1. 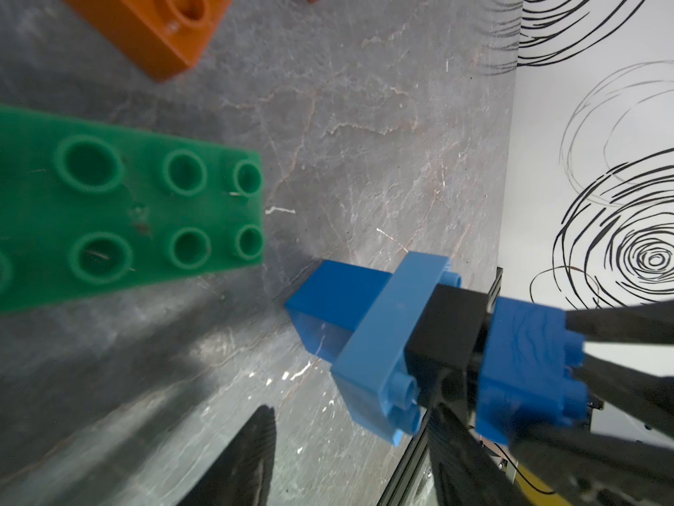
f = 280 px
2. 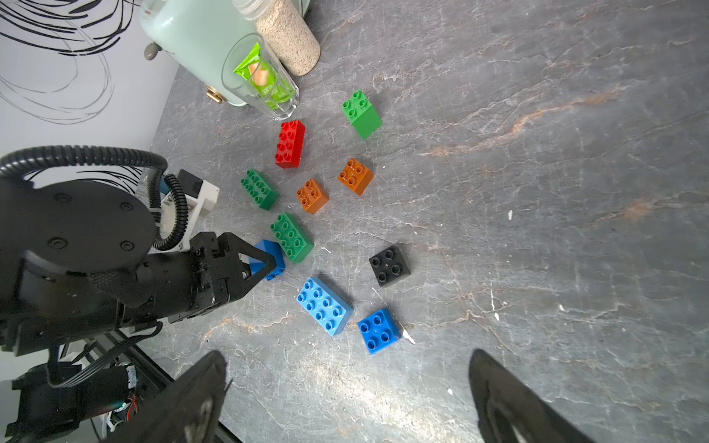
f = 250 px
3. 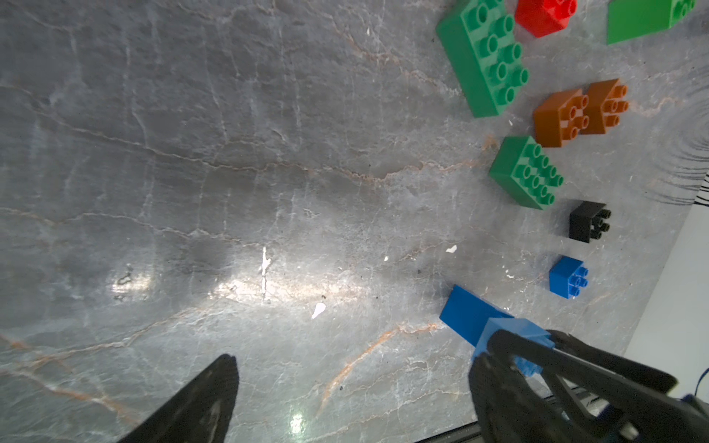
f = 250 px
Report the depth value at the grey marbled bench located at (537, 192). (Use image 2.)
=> approx. 233 mm
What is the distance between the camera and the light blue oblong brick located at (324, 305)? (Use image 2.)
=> approx. 284 mm
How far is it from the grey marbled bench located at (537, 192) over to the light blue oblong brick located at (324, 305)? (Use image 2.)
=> approx. 241 mm
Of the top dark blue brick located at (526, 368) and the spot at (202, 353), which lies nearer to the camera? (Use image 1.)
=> the top dark blue brick located at (526, 368)
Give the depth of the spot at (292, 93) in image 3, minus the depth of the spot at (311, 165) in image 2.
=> -244 mm
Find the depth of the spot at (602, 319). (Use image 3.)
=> approx. 413 mm
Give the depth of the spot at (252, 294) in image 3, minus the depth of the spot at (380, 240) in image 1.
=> -47 mm
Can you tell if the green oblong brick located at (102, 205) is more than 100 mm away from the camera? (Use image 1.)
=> no
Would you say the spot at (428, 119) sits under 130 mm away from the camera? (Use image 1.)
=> no
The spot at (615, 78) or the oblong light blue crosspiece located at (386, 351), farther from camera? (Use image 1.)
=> the spot at (615, 78)
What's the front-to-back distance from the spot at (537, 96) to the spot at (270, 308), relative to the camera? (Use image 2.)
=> approx. 92 mm
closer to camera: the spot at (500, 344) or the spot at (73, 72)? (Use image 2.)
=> the spot at (500, 344)
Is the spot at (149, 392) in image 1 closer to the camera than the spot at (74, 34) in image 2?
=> yes
